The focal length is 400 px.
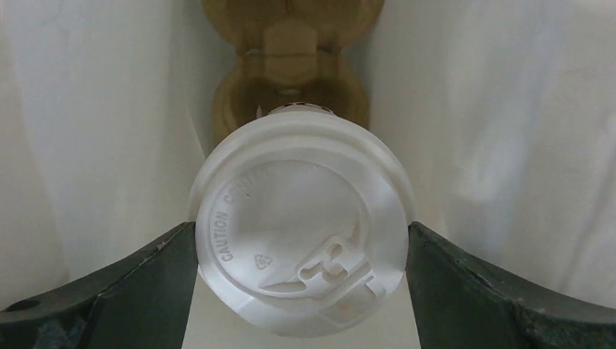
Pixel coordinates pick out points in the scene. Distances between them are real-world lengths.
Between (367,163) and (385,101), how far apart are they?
0.414 feet

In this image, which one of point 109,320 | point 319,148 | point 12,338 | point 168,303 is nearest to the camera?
point 12,338

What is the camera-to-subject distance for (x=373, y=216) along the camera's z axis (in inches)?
5.54

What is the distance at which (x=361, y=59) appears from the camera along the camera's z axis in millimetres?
245

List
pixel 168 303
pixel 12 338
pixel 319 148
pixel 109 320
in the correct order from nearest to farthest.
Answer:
pixel 12 338
pixel 109 320
pixel 168 303
pixel 319 148

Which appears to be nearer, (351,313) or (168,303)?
(168,303)

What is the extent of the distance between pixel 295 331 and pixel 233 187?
61mm

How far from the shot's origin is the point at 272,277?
149mm

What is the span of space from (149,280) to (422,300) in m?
0.080

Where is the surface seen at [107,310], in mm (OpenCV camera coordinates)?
(-39, 27, 77)

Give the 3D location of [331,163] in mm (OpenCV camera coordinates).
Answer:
(8, -4, 136)

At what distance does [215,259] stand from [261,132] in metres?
0.050

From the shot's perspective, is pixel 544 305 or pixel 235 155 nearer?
pixel 544 305

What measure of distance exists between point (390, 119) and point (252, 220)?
5.66 inches

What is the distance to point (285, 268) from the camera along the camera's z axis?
0.148 metres

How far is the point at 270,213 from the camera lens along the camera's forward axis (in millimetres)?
143

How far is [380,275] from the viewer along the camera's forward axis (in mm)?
145

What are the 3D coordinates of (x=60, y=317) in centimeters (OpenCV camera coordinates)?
(-4.0, 2.3, 6.4)

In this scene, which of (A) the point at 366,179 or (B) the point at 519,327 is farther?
(A) the point at 366,179

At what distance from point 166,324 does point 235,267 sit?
41mm

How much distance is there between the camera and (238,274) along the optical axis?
0.486 feet

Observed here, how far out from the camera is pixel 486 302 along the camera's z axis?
8.0cm

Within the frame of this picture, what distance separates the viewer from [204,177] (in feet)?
0.466
